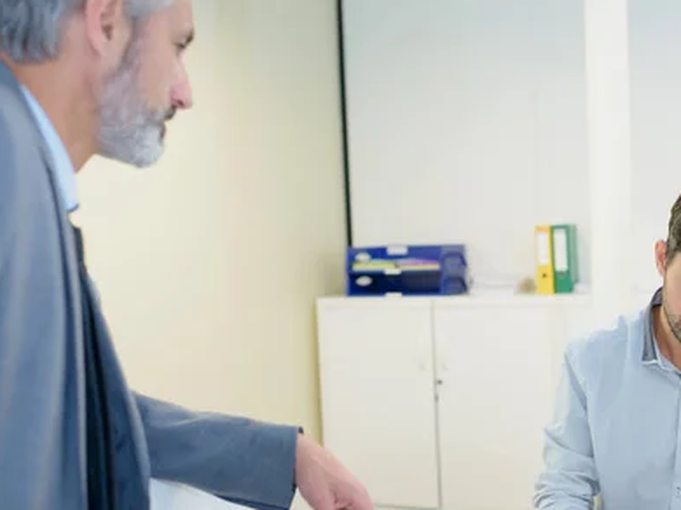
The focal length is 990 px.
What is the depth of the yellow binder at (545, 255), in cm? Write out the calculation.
Opposite edges: (544, 224), (545, 294)
Real size ~ 33.3 cm
Apparent size = sqrt((545 - 544)**2 + (294 - 224)**2) = 70 px
Depth = focal length * real size / apparent size = 990 * 33.3 / 70 = 471.0 cm
